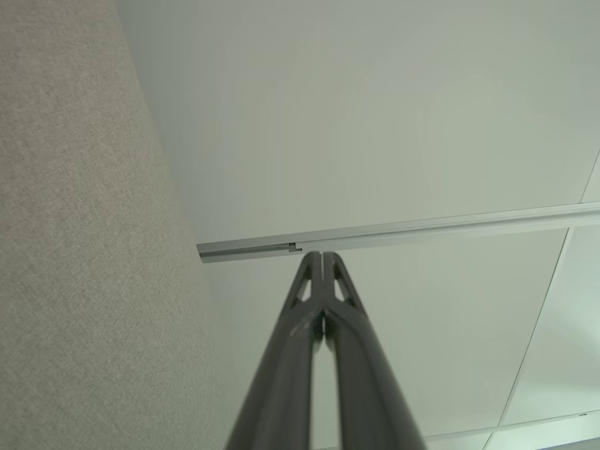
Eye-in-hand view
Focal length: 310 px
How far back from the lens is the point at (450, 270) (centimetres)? 88
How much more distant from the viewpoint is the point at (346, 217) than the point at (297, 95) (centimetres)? 14
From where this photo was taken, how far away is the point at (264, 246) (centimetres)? 80
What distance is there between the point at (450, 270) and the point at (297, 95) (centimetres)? 66
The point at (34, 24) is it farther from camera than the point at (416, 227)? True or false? False
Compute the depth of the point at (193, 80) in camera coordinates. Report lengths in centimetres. 60
